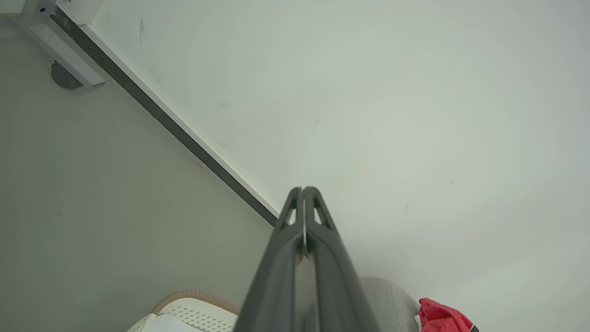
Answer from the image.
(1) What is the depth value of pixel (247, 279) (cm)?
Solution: about 64.9 centimeters
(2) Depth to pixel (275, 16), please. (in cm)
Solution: about 53.9 centimeters
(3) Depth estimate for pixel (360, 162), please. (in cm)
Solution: about 69.5 centimeters
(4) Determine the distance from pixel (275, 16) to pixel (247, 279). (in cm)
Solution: about 68.0 centimeters
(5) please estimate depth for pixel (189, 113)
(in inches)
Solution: about 26.8 inches
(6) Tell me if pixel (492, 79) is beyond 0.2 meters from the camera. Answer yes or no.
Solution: yes
